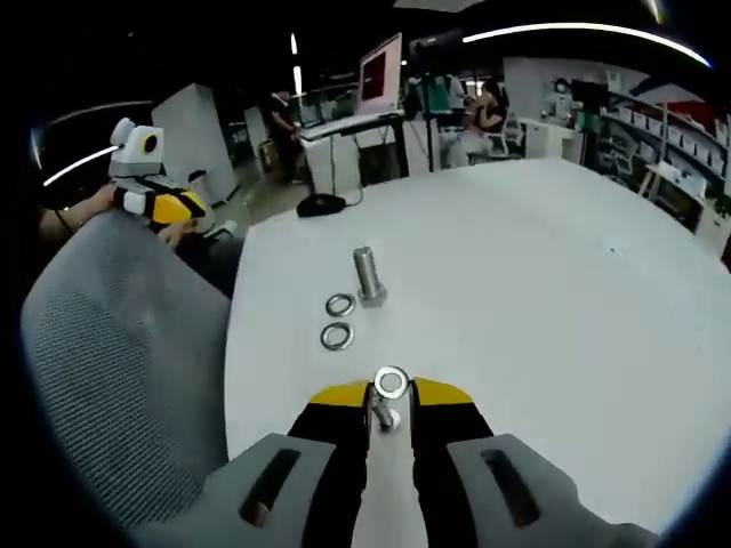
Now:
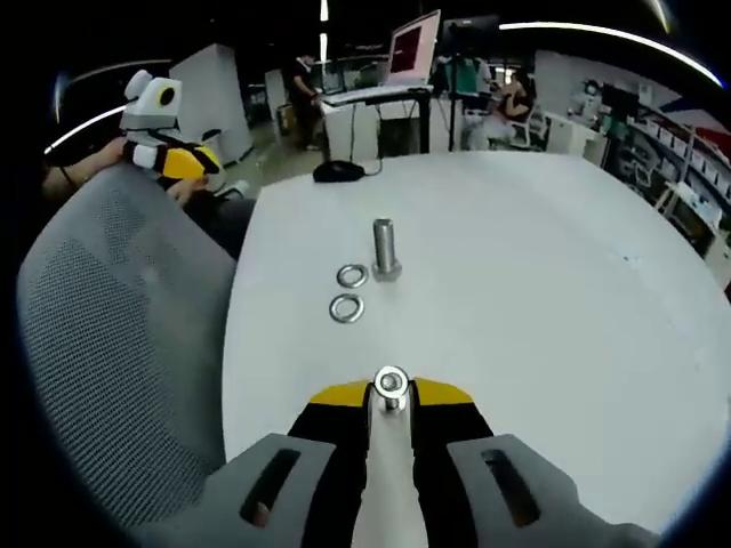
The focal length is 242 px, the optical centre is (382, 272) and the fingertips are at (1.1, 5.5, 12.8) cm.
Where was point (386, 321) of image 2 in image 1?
[376, 342]
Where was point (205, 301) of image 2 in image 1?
[203, 341]
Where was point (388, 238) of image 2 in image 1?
[369, 265]
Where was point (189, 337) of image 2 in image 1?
[189, 375]
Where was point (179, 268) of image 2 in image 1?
[176, 309]
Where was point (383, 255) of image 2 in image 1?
[366, 281]
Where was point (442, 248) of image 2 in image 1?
[425, 267]
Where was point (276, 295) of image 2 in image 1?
[270, 328]
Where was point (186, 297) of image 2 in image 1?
[185, 337]
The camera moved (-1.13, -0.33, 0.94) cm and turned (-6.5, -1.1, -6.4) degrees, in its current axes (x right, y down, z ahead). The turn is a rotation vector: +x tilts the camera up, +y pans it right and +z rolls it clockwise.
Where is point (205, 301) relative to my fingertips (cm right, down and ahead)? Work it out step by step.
Match in image 1: (203, 341)
Lens distortion: too large to triangulate
Estimated depth ~ 23.4 cm
Right of the camera ~ -21.5 cm
Down from the camera ~ 3.6 cm
Offset = (right, down, depth) - fingertips = (-21.5, 3.6, 23.4) - (1.1, 5.5, 12.8) = (-22.6, -1.9, 10.6) cm
Between the fingers? no
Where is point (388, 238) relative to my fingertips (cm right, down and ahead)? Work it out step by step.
Match in image 1: (369, 265)
Lens distortion: small
Corrected for the turn = (369, 265) rotated by (6.5, 1.1, 6.4) degrees = (376, 236)
Disparity in x = 376 - 388 = -12 px
Pixels from centre = 376 - 382 = -6 px
Depth = (focal length * move right - pixels from centre * move ahead) / disparity = (242 * (-1.13) - (-6) * 0.94) / (-12) = (-273.46 - (-5.64)) / (-12) = -267.82 / (-12) = 22.3 cm
Right of the camera = (x - centre x) * depth / focal length = (388 - 382) * 22.3 / 242 = 0.6 cm
Down from the camera = (y - centre y) * depth / focal length = (238 - 272) * 22.3 / 242 = -3.1 cm
Offset = (right, down, depth) - fingertips = (0.6, -3.1, 22.3) - (1.1, 5.5, 12.8) = (-0.5, -8.6, 9.5) cm
Between the fingers? no
